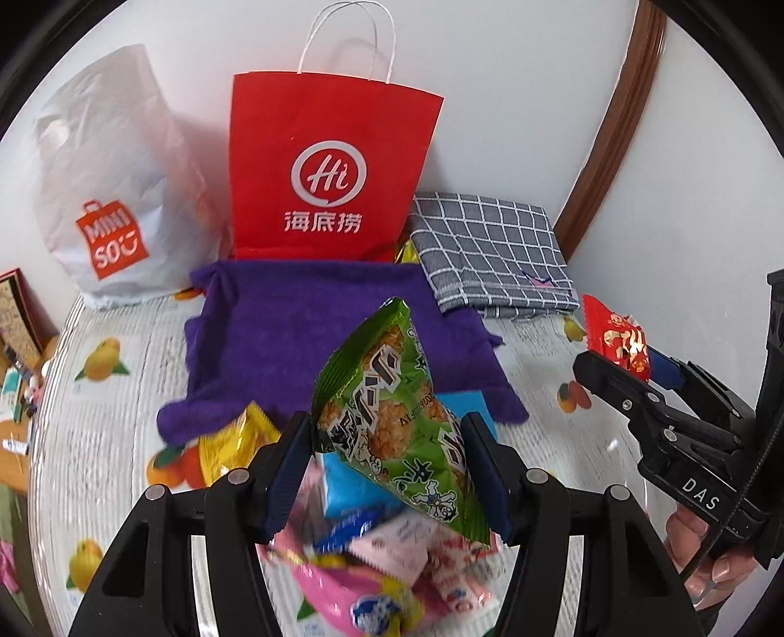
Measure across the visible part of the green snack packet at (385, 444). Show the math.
True span: about 4.1 cm
Endpoints: (345, 462), (453, 415)
Span in the image = sqrt((453 - 345)^2 + (462 - 415)^2) = 118 px
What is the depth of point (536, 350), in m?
0.426
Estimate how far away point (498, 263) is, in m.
0.453
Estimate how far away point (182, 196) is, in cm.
24.9
